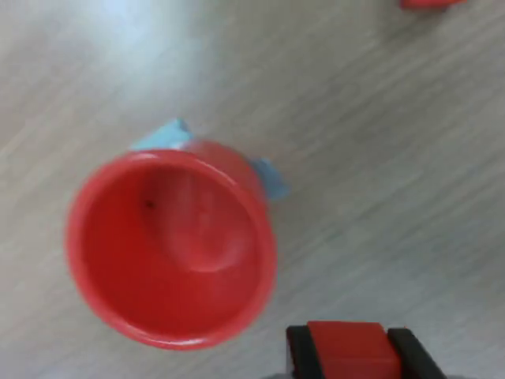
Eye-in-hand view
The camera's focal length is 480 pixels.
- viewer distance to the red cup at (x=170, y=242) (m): 0.287
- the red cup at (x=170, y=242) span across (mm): 95
